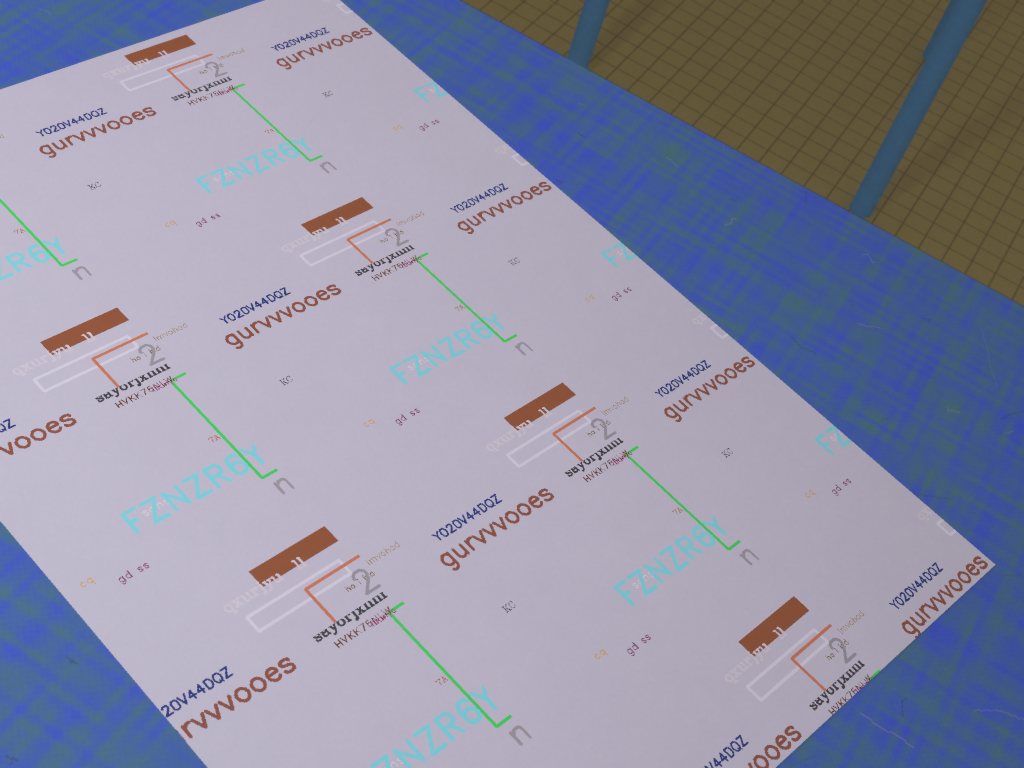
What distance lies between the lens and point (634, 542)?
16.42 inches

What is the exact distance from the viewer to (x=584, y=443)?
17.16 inches

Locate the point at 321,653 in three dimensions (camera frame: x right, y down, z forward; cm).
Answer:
(-4.5, 6.4, 37.3)

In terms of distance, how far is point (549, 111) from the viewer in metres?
0.53

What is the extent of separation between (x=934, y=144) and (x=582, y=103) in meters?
1.55

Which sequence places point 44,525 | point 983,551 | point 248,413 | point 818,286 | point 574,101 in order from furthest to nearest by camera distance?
point 574,101, point 818,286, point 983,551, point 248,413, point 44,525

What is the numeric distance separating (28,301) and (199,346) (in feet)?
0.15

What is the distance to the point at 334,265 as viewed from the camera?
1.506ft

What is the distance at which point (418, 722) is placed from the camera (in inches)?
14.44

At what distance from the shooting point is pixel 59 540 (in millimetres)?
377

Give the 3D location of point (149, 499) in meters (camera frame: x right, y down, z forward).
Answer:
(-0.089, 0.028, 0.390)

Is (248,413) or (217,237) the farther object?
(217,237)

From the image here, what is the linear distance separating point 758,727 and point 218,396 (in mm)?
162

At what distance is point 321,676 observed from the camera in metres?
0.37

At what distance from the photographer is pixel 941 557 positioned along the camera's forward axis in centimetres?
43.9

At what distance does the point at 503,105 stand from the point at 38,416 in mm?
201

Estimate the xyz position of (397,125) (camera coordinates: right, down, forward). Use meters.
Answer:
(-0.037, -0.083, 0.507)

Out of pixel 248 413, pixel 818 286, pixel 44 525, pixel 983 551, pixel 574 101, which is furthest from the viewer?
pixel 574 101

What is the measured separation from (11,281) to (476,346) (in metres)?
0.13

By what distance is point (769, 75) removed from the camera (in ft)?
6.58

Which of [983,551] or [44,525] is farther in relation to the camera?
[983,551]

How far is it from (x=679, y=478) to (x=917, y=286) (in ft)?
0.43
